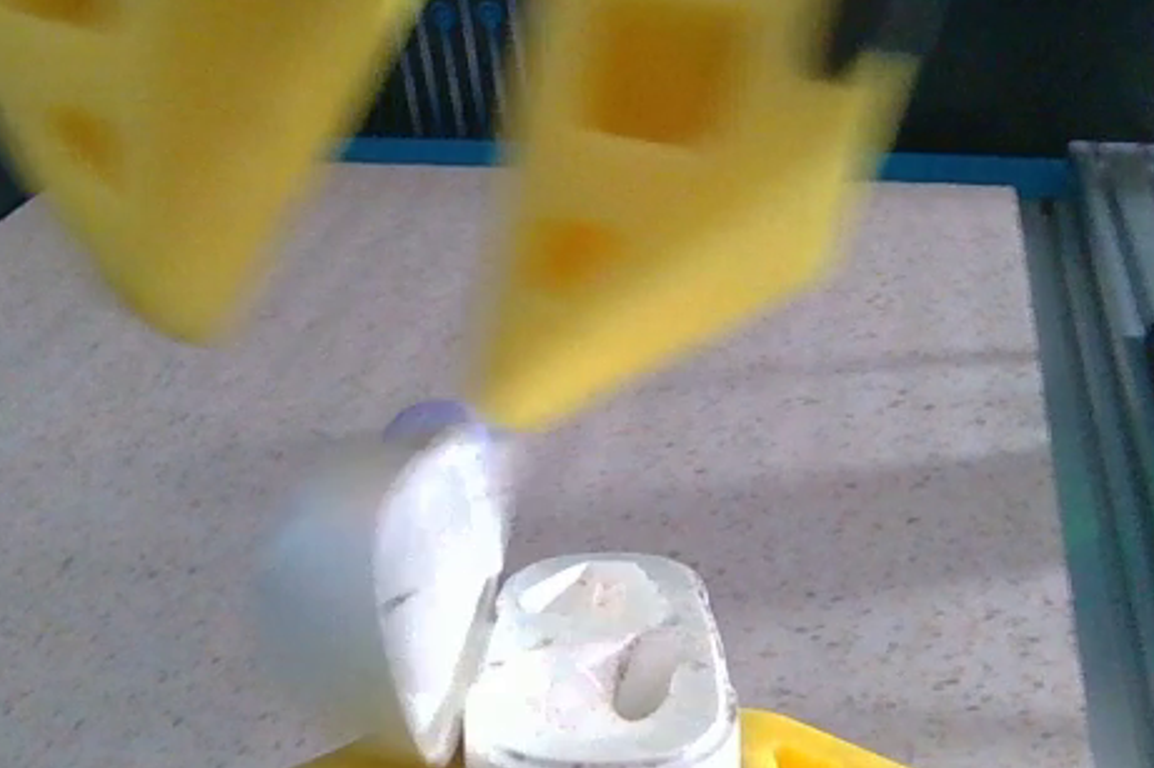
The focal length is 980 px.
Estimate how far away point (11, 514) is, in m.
0.46
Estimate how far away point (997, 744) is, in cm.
32.7
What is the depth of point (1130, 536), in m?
0.40
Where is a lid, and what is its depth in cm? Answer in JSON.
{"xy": [381, 569], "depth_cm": 6.4}
